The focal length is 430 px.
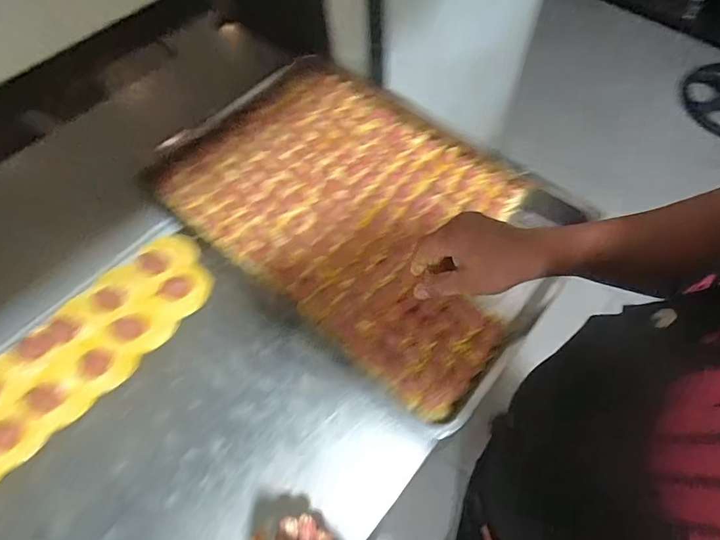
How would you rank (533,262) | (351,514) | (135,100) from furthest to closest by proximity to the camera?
1. (135,100)
2. (351,514)
3. (533,262)

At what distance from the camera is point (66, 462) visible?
516 millimetres

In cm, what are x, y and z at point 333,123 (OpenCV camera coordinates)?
(-4.0, -23.9, 70.6)

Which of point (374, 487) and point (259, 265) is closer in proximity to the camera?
point (374, 487)

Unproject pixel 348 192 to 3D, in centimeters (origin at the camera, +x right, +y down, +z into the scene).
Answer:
(-1.4, -11.5, 63.9)

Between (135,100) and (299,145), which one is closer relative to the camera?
(299,145)

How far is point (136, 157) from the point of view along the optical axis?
1050mm

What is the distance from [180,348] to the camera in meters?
0.580

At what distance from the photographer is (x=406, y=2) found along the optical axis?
1131 mm

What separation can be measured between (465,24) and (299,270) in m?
1.089

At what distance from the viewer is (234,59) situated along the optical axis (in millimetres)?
906

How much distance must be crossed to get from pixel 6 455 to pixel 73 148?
69.6 centimetres

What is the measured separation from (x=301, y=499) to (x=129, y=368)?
275 mm

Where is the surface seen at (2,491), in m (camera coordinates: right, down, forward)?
(-0.391, 0.244, 0.507)

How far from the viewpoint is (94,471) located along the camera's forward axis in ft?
1.678

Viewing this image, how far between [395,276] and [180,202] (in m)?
0.334

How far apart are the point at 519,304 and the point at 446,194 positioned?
0.203m

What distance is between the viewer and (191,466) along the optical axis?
513mm

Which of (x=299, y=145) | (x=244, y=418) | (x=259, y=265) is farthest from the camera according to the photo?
(x=299, y=145)

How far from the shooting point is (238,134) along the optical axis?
2.294ft

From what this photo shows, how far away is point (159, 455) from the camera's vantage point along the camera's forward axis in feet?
1.705

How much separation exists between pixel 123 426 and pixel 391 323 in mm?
342

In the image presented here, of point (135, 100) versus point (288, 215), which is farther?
point (135, 100)
